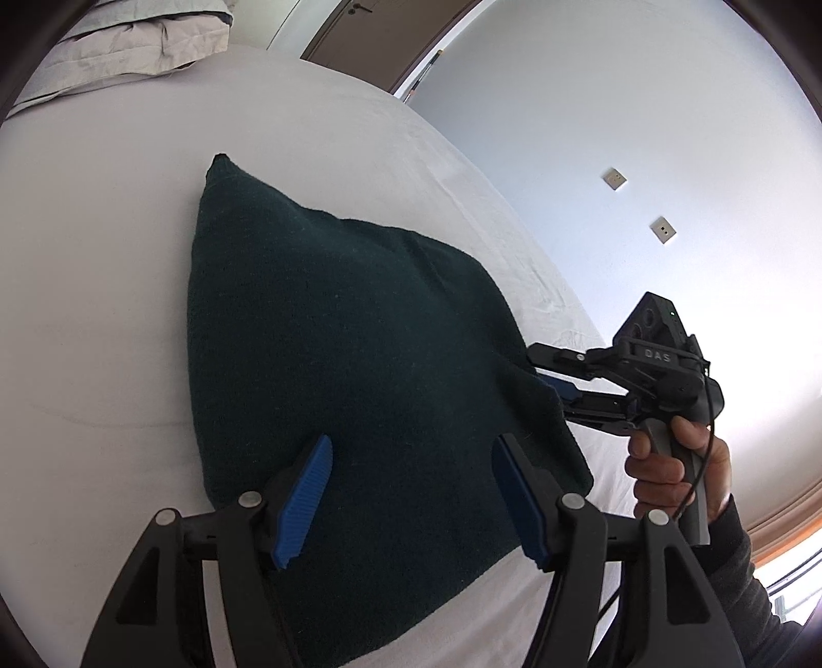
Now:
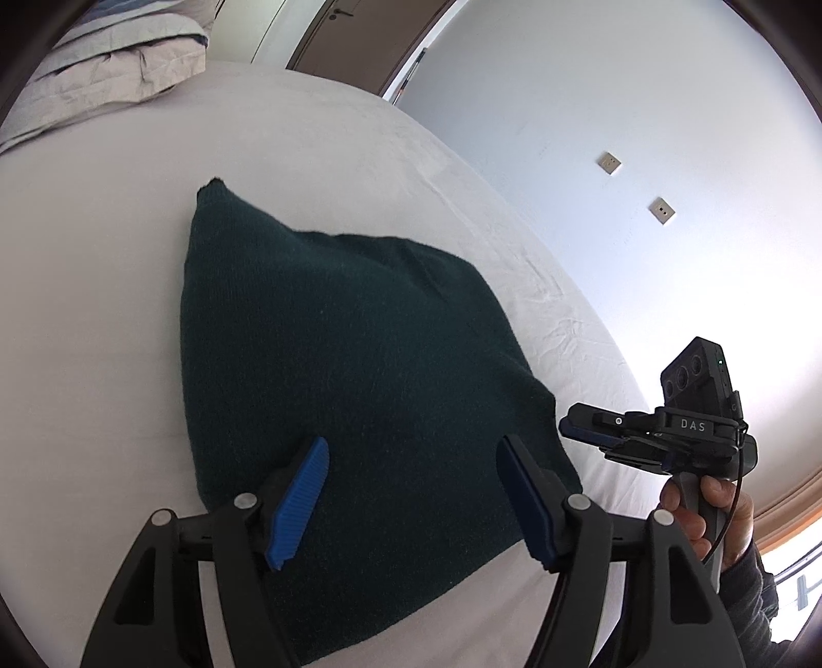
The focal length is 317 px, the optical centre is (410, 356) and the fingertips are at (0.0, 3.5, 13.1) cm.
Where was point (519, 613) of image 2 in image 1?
[521, 616]
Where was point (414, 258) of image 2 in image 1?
[420, 250]
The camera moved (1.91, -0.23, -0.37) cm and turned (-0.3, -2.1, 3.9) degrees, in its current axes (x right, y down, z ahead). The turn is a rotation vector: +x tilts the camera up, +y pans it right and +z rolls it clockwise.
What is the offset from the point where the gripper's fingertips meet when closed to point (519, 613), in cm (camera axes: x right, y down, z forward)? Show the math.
Same point in image 1: (521, 616)
Lens distortion: too large to triangulate
Estimated depth: about 15.0 cm
Right of the camera: about 7.3 cm
Down from the camera: about 17.2 cm
Offset = (right, down, depth) - fingertips = (7.3, 17.2, 15.0) - (0.0, 3.5, 13.1) = (7.3, 13.7, 1.9) cm
Between the fingers? no
